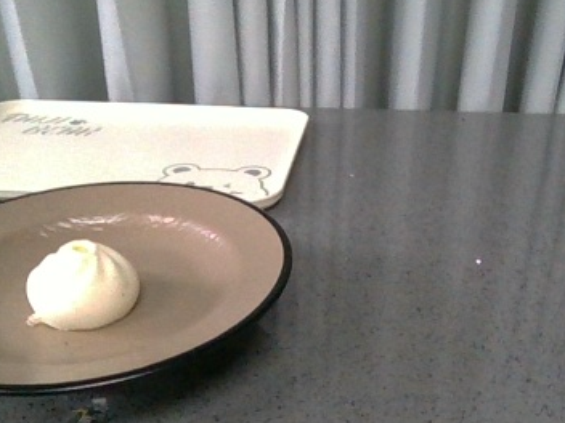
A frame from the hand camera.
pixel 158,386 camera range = 0.331 metres.
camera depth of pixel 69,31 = 0.839 metres.
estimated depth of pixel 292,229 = 0.505 metres.
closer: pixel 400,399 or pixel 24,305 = Pixel 400,399.
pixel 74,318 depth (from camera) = 0.333 metres.
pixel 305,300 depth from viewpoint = 0.407 metres.
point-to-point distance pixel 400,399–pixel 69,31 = 0.694 metres.
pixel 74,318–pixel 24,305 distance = 0.051 metres.
